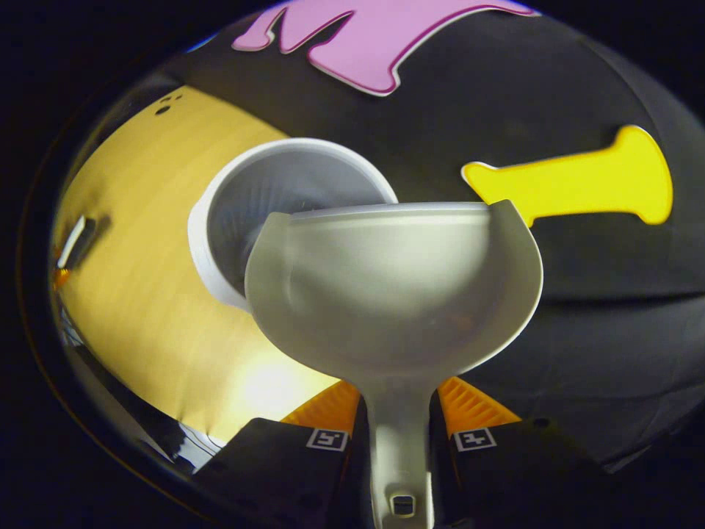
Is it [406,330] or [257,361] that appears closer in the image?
[406,330]

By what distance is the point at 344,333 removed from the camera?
6.58 inches

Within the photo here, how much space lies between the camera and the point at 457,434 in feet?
0.19

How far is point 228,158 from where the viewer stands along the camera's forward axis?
0.35 metres

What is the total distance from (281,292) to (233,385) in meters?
0.32

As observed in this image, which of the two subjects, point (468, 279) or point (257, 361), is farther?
point (257, 361)

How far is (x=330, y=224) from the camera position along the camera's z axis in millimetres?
196

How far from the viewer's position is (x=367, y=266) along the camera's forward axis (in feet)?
0.60

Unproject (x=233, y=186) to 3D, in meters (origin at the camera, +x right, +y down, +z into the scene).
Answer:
(-0.135, -0.095, 0.220)

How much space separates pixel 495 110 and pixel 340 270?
24.1 centimetres

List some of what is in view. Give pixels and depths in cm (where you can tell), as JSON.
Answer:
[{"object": "open bin", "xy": [259, 198]}, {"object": "dustpan", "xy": [391, 287], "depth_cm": 17.7}, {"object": "table", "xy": [142, 257]}]

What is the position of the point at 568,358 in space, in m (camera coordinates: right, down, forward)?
(0.456, 0.238, 0.307)

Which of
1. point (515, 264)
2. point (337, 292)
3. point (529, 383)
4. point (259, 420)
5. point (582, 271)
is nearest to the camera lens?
point (259, 420)

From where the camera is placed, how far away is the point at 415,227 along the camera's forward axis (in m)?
0.18

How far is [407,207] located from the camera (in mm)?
181

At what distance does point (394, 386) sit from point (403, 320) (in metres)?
0.07

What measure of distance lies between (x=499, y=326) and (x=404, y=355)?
7.0 cm

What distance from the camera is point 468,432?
2.26 inches
